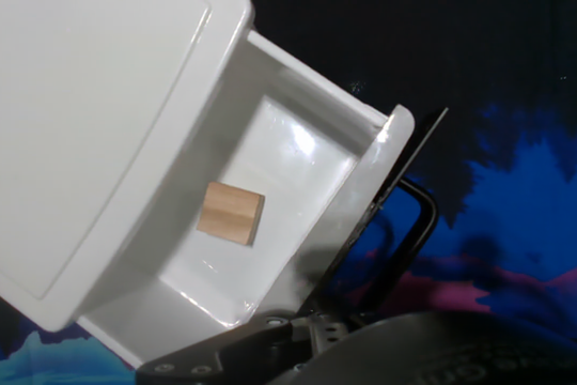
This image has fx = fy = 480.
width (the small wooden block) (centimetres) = 3.2
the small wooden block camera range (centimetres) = 26.9
